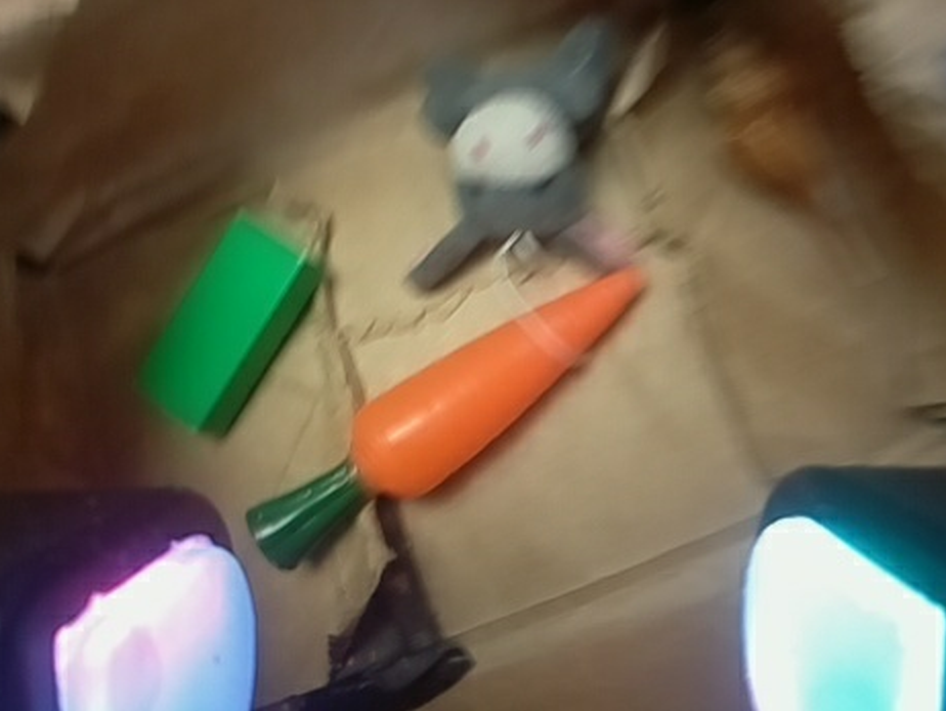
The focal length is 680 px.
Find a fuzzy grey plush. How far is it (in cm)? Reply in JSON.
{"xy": [514, 142], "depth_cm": 19.0}
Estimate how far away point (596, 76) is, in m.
0.20
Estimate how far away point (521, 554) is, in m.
0.20
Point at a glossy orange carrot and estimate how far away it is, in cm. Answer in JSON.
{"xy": [480, 386], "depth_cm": 19.3}
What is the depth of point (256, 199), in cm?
23.6
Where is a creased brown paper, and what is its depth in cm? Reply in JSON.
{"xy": [715, 390], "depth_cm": 20.5}
